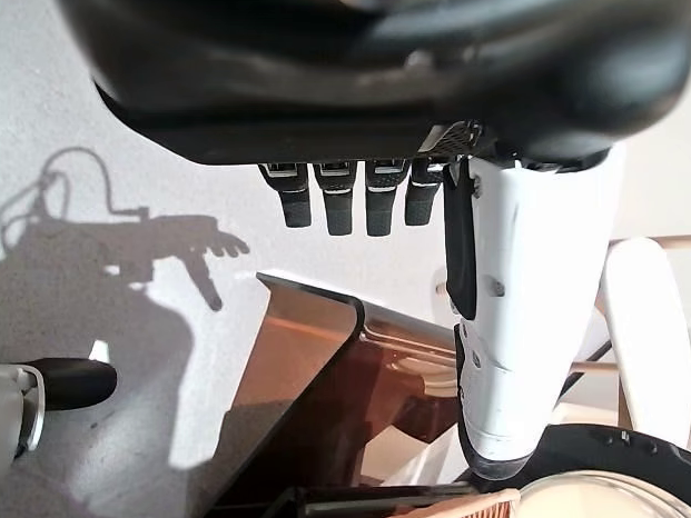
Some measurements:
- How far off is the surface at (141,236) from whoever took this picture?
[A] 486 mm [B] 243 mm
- [A]
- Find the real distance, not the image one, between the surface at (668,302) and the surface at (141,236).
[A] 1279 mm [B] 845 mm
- [B]
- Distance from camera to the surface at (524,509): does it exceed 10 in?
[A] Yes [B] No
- [A]
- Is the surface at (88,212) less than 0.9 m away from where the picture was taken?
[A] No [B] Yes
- [B]
